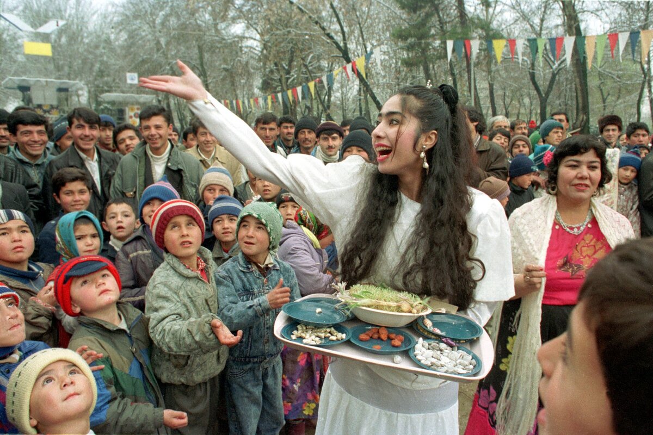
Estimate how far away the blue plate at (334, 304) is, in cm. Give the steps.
Endpoints: (306, 297), (353, 318)
Physical size ~ 21.0 cm
Size in pixels = sqrt((353 - 306)**2 + (318 - 297)**2) = 51 px
Focal length ~ 440 px
Depth = focal length * physical size / size in pixels = 440 * 21.0 / 51 = 181.2 cm
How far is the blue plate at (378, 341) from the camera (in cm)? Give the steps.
Endpoints: (350, 334), (415, 343)
Physical size ~ 23.1 cm
Size in pixels = sqrt((415 - 350)**2 + (343 - 334)**2) = 66 px
Depth = focal length * physical size / size in pixels = 440 * 23.1 / 66 = 154.0 cm
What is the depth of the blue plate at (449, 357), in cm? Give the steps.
Endpoints: (408, 350), (481, 367)
Physical size ~ 24.2 cm
Size in pixels = sqrt((481 - 408)**2 + (367 - 350)**2) = 75 px
Depth = focal length * physical size / size in pixels = 440 * 24.2 / 75 = 142.0 cm
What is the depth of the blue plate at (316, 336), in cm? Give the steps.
Endpoints: (281, 332), (350, 335)
Physical size ~ 25.4 cm
Size in pixels = sqrt((350 - 281)**2 + (335 - 332)**2) = 69 px
Depth = focal length * physical size / size in pixels = 440 * 25.4 / 69 = 162.0 cm
